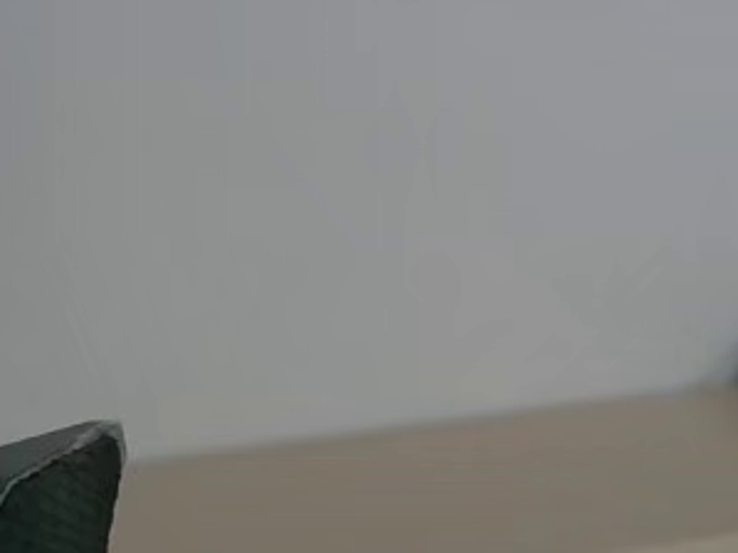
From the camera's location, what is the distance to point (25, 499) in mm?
77

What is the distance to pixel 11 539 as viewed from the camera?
0.073m

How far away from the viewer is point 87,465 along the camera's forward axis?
9.3cm

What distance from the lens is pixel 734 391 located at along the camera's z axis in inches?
26.14
